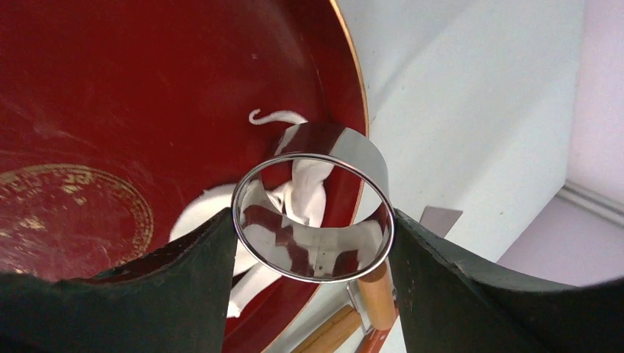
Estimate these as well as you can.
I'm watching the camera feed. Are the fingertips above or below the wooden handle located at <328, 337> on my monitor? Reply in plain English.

In the photo, the fingertips are above the wooden handle located at <328, 337>.

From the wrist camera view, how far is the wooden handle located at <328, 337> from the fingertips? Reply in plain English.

The separation between the fingertips and the wooden handle located at <328, 337> measures 18.7 cm.

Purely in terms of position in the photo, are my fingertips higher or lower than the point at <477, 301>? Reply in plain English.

The fingertips are higher in the photo.

